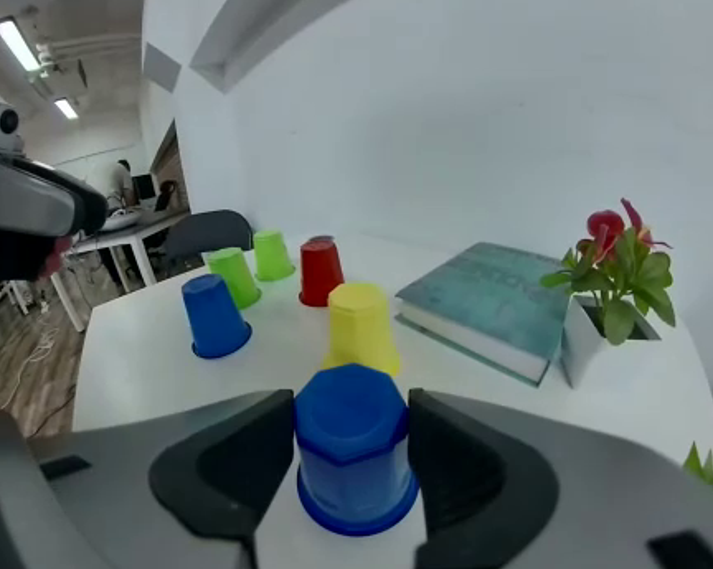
In this picture, how far from the camera is the white table seen at (146,355)?
Its depth is about 25.3 centimetres.
closest to cam between the spot at pixel (215,220) and the spot at pixel (377,393)?
Pretty sure it's the spot at pixel (377,393).
For this image, determine the depth of the spot at pixel (484,98).
I'd estimate 31.4 centimetres.
The spot at pixel (497,312) — depth?
About 23.6 centimetres from the camera.
The spot at pixel (334,84) and the spot at pixel (443,366): which one is nearer to the camera?
The nearer one is the spot at pixel (443,366).
